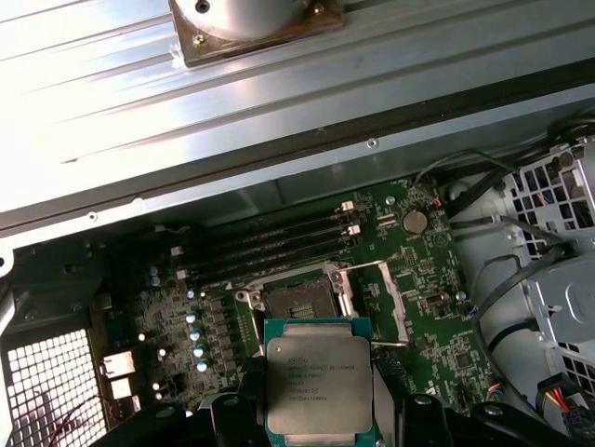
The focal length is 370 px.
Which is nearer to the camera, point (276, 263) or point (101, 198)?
point (101, 198)

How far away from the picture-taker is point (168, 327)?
1.036 feet

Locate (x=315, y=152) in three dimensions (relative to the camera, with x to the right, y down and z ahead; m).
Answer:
(0.009, -0.036, 0.174)

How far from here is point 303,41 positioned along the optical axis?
0.339 metres

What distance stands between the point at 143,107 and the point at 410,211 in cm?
26.2

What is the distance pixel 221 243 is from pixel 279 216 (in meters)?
0.056

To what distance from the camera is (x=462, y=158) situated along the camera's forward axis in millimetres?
313

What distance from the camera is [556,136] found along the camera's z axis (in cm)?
27.0

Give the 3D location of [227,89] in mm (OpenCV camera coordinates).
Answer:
(-65, -128, 340)

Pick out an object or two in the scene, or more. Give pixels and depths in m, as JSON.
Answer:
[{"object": "cpu", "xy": [318, 382], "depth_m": 0.148}]

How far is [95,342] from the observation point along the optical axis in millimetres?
287

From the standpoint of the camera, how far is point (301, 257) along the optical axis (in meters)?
0.317

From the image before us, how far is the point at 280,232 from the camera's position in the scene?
1.049 feet

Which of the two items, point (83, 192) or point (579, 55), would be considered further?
point (579, 55)

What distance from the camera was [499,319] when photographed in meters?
0.317

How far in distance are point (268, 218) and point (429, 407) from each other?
23.8cm

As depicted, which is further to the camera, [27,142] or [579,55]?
[27,142]

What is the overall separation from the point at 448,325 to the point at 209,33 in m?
0.337
